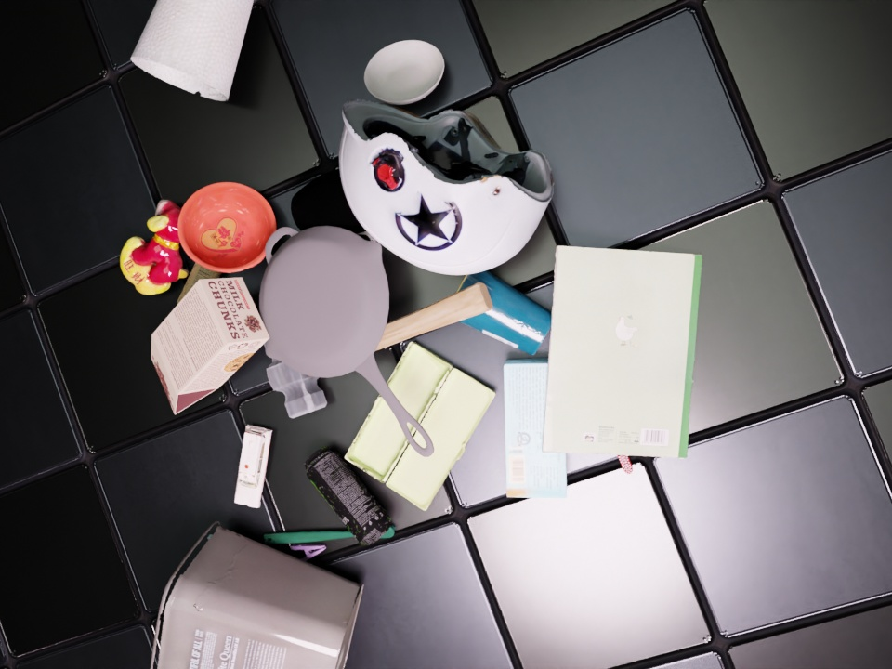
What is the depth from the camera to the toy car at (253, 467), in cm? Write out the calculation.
Edges: (259, 426), (247, 506)
True size across the line of sight ≈ 11.2 cm
Size in pixels = √((259 - 247)² + (506 - 426)²) = 81 px
Focal length ≈ 850 px
Distance = focal length × true size / size in pixels = 850 × 11.2 / 81 = 117.5 cm
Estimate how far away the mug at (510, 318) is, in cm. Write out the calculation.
Edges: (460, 284), (545, 339)
True size across the line of sight ≈ 12.7 cm
Size in pixels = √((545 - 460)² + (339 - 284)²) = 101 px
Distance = focal length × true size / size in pixels = 850 × 12.7 / 101 = 106.9 cm
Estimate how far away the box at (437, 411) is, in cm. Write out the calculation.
Edges: (455, 367), (386, 486)
True size across the line of sight ≈ 18.2 cm
Size in pixels = √((455 - 386)² + (486 - 367)²) = 138 px
Distance = focal length × true size / size in pixels = 850 × 18.2 / 138 = 112.1 cm
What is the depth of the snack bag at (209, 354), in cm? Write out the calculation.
Edges: (160, 381), (250, 294)
True size across the line of sight ≈ 17.0 cm
Size in pixels = √((250 - 160)² + (381 - 294)²) = 125 px
Distance = focal length × true size / size in pixels = 850 × 17.0 / 125 = 115.6 cm
